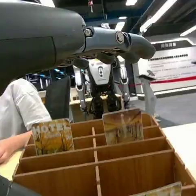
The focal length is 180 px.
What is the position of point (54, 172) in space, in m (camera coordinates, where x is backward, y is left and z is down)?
(-0.193, 0.047, 0.081)

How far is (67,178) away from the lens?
19.4 cm

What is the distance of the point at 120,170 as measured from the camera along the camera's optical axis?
0.640ft

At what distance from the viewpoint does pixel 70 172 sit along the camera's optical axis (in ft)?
0.635

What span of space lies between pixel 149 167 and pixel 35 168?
135 millimetres

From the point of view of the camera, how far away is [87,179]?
0.195 metres

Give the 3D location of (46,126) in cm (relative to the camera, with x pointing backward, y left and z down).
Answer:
(-22.9, 6.6, 3.7)

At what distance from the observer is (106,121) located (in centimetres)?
21.7

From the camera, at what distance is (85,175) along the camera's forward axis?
19.4cm

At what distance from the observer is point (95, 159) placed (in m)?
0.204

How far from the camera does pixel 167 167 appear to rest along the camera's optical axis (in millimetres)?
195

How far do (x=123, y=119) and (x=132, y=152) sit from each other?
0.043 metres
